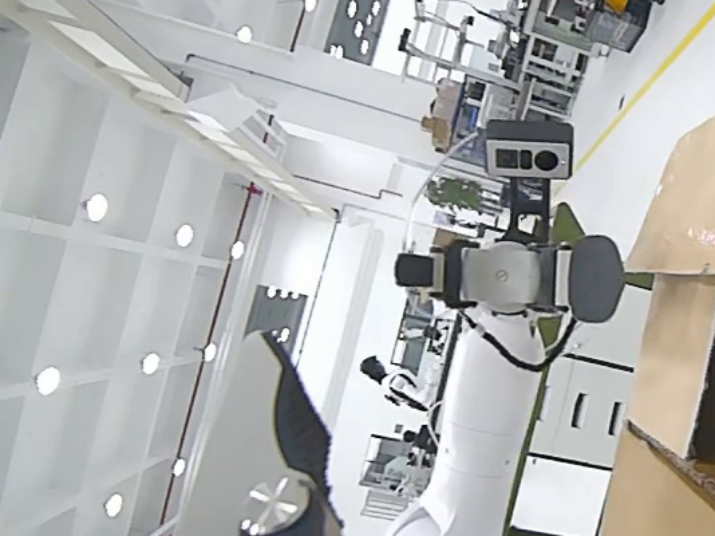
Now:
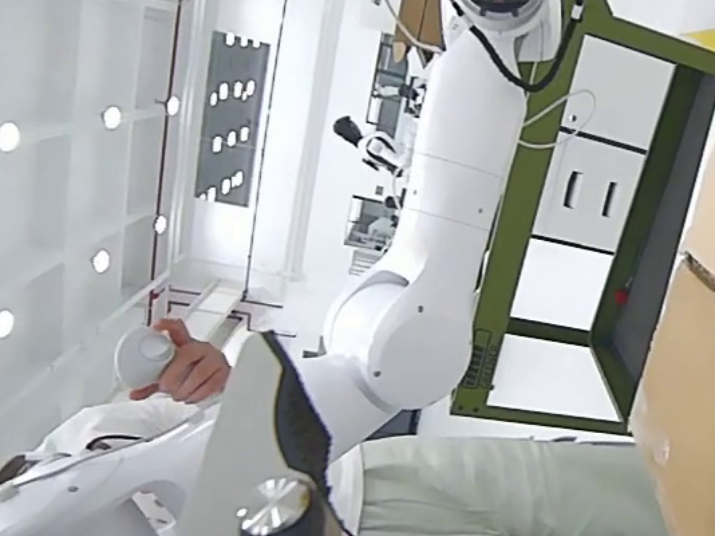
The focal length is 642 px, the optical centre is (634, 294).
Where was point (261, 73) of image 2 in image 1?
[297, 320]
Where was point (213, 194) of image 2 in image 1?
hidden
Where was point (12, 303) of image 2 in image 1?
out of view
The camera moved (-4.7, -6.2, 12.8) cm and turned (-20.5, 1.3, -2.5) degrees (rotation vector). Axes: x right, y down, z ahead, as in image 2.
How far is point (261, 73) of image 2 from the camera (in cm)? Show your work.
In image 1: (297, 320)
Lens distortion: small
Corrected for the turn = (297, 320) rotated by (20.5, -1.3, 2.5) degrees = (263, 65)
Disparity in y = 65 - 73 = -8 px, too small to triangulate
Depth by eye ≈ 629.0 cm
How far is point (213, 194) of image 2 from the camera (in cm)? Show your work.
In image 1: hidden, so can't triangulate
Depth by eye ≈ 649.4 cm
